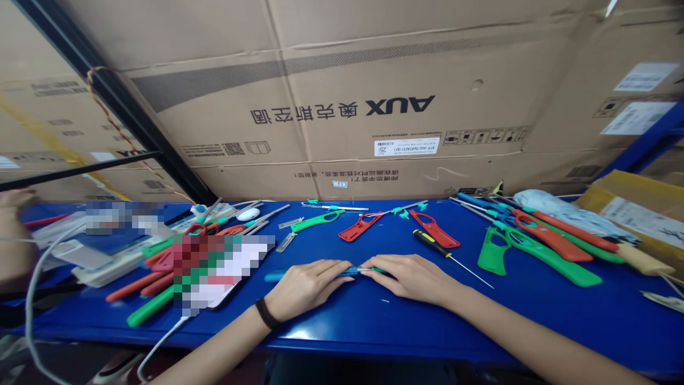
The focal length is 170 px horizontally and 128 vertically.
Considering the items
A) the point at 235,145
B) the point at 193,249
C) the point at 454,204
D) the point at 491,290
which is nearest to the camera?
the point at 491,290

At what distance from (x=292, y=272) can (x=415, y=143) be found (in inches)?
16.24

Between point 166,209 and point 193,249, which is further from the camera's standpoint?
point 166,209

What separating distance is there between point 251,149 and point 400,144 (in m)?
0.371

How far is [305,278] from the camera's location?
0.756ft

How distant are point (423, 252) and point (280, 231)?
1.051 ft

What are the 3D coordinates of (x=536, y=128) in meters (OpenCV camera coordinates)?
(0.416, -0.185, 0.379)

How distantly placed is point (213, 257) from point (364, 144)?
1.610 feet

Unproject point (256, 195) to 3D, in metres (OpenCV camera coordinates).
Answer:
(-0.302, 0.012, 0.567)

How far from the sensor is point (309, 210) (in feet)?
1.643

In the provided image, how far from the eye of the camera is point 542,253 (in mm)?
308

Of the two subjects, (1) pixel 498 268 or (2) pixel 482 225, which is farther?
(2) pixel 482 225

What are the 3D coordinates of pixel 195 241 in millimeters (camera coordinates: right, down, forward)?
(-321, 137, 362)

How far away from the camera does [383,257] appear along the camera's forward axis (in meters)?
0.261

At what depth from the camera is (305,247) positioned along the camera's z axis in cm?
35.8

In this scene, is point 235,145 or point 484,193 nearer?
point 235,145

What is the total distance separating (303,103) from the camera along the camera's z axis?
358 mm

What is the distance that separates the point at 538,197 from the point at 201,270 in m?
0.812

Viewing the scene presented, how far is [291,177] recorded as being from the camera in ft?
1.635

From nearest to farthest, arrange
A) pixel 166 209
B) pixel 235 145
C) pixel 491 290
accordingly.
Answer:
pixel 491 290 → pixel 235 145 → pixel 166 209

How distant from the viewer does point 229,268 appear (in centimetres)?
41.9

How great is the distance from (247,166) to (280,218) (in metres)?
0.214

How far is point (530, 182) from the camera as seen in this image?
1.557 ft
